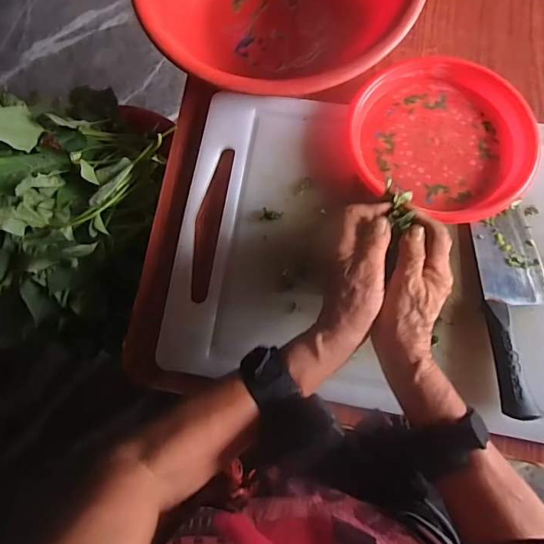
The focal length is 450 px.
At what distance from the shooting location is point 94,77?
981 mm

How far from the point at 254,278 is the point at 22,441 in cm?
85.4

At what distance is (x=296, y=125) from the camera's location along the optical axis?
1.692 feet

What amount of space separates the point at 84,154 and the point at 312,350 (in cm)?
39.4

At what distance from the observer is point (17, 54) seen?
3.230ft

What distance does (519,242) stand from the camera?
47.9 centimetres

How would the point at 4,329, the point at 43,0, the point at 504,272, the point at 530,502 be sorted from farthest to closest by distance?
the point at 43,0, the point at 4,329, the point at 504,272, the point at 530,502

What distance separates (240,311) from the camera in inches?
19.47

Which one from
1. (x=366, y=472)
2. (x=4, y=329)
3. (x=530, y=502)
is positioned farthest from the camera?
(x=4, y=329)

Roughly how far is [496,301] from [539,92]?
259mm

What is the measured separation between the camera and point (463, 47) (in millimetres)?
527

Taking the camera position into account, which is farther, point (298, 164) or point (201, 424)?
point (298, 164)

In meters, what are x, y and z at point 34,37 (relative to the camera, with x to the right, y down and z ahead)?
(-0.590, -0.581, 1.010)

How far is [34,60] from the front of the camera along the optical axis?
0.984 m

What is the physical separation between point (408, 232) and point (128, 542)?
0.989 feet

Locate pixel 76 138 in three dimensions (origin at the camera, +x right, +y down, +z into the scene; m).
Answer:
(-0.255, -0.175, 0.554)

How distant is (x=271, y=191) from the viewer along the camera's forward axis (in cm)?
50.9

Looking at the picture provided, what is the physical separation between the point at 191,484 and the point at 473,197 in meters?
0.386

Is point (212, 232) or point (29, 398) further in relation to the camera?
point (29, 398)

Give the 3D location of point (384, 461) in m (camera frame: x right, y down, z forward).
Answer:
(0.091, 0.151, 0.403)

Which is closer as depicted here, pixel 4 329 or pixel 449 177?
pixel 449 177

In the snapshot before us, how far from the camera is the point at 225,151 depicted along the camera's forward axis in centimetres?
51.8

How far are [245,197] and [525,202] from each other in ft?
1.005
